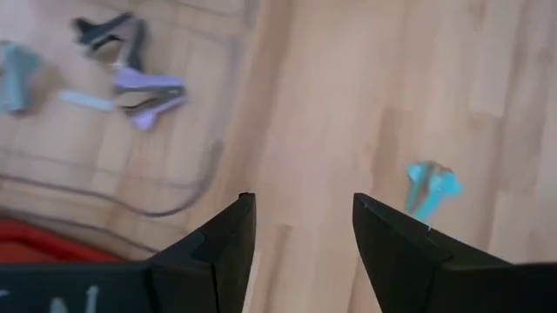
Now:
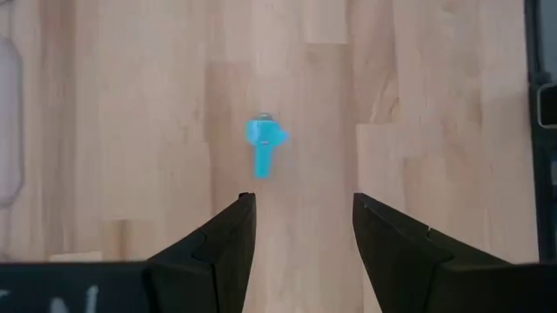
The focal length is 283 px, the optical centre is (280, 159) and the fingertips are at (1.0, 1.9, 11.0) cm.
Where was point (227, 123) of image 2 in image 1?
[393, 162]
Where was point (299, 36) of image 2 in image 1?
[465, 100]
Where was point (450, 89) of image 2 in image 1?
out of view
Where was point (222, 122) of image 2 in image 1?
[389, 160]
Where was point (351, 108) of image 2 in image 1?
[496, 176]
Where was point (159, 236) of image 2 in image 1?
[313, 252]
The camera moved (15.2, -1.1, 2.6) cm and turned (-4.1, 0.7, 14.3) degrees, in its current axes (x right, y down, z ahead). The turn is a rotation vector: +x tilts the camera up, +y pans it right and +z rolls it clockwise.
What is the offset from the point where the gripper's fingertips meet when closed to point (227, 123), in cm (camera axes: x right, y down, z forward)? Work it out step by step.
Same point in image 1: (393, 162)
Lens distortion: small
With the camera's turn undone = (393, 162) rotated by (4.1, -0.7, -14.3) degrees = (384, 114)
Shift in x = 384 − 227 = 157 px
Pixels from centre = 384 − 280 = 104 px
Depth = (focal length × move right − pixels from centre × move ahead) ÷ shift = (283 × 15.2 − 104 × 2.6) ÷ 157 = (4301.6 − 270.4) ÷ 157 = 4031.2 ÷ 157 = 25.7 cm
Right of the camera = (x − centre x) × depth ÷ focal length = (227 − 280) × 25.7 ÷ 283 = -4.8 cm
Down from the camera = (y − centre y) × depth ÷ focal length = (123 − 159) × 25.7 ÷ 283 = -3.3 cm
From the fingertips = (right, down, depth) − fingertips = (-4.8, -3.3, 25.7) − (1.0, 1.9, 11.0) = (-5.8, -5.2, 14.7) cm
Between the fingers? no
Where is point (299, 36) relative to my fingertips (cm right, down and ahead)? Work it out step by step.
Same point in image 1: (465, 100)
Lens distortion: small
With the camera's turn undone = (465, 100) rotated by (4.1, -0.7, -14.3) degrees = (441, 35)
Shift in x = 441 − 299 = 142 px
Pixels from centre = 441 − 280 = 161 px
Depth = (focal length × move right − pixels from centre × move ahead) ÷ shift = (283 × 15.2 − 161 × 2.6) ÷ 142 = (4301.6 − 418.6) ÷ 142 = 3883 ÷ 142 = 27.3 cm
Right of the camera = (x − centre x) × depth ÷ focal length = (299 − 280) × 27.3 ÷ 283 = 1.8 cm
Down from the camera = (y − centre y) × depth ÷ focal length = (36 − 159) × 27.3 ÷ 283 = -11.9 cm
From the fingertips = (right, down, depth) − fingertips = (1.8, -11.9, 27.3) − (1.0, 1.9, 11.0) = (0.8, -13.8, 16.3) cm
Between the fingers? no
